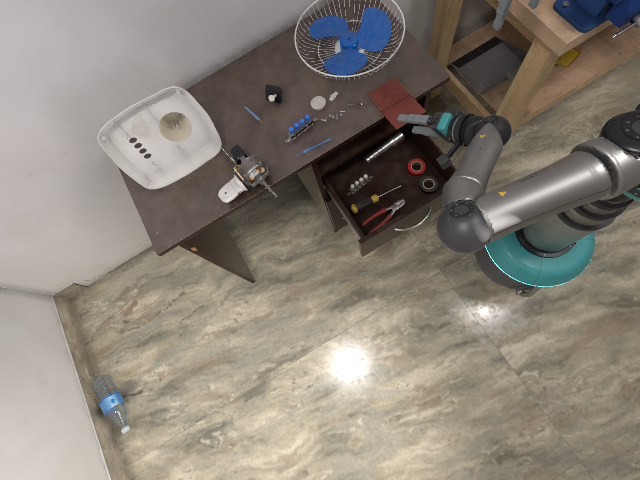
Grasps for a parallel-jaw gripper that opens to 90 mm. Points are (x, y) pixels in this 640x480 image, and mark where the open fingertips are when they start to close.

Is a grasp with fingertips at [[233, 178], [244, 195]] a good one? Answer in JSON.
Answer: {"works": false, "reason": "blocked"}

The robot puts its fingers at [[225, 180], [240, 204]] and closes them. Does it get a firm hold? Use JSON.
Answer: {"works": true}

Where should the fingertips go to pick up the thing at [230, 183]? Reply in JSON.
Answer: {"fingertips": [[226, 180], [240, 203]]}

